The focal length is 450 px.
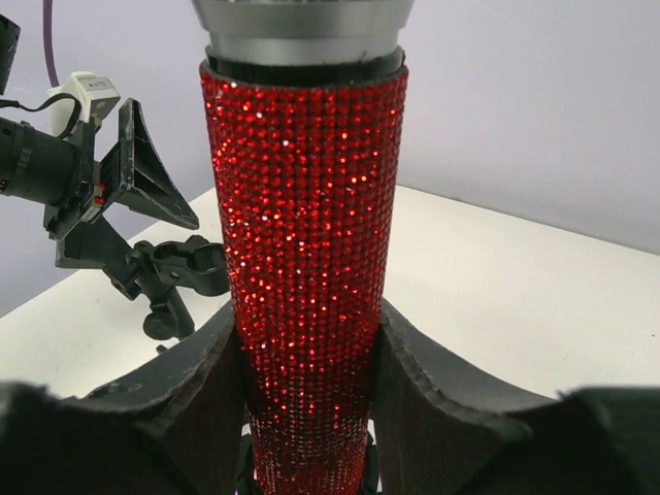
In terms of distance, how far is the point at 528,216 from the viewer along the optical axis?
562 mm

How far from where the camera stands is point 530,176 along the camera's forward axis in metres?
0.536

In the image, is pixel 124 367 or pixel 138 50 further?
pixel 138 50

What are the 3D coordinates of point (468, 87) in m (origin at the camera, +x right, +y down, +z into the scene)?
(0.164, -0.190, 0.532)

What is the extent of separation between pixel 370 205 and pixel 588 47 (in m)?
0.450

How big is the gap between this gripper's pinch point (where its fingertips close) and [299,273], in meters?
0.058

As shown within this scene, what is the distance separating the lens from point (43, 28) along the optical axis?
560 mm

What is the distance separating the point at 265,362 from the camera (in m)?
0.107

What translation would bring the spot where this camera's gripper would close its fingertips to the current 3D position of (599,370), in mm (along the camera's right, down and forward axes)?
(227, 82, 219)

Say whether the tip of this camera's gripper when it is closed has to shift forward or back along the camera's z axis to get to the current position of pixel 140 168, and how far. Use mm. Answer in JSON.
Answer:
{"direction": "forward", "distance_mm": 207}

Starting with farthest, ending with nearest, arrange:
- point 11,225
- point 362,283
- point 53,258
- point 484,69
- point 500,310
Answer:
point 53,258 → point 11,225 → point 484,69 → point 500,310 → point 362,283

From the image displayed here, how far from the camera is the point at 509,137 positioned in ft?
1.735

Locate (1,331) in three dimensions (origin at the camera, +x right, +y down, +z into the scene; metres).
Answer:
(-0.425, 0.109, 0.556)

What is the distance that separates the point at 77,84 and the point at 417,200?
1.376ft

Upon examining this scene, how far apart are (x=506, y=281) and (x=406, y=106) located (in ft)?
0.909

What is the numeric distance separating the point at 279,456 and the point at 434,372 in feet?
0.213

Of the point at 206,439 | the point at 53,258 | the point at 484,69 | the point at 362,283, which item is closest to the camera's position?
the point at 206,439

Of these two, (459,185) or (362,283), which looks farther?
(459,185)

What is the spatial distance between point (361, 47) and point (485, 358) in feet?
1.221

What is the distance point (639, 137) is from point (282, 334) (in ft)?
1.552

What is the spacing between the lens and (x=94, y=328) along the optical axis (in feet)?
1.729

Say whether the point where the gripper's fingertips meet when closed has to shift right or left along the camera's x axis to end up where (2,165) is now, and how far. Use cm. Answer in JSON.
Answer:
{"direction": "left", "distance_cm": 23.7}

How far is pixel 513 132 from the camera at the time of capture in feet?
1.717

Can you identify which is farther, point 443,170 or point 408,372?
point 443,170

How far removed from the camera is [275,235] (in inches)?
3.49

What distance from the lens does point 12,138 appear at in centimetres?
32.4

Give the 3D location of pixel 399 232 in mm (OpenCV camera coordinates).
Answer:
(87, -19, 565)
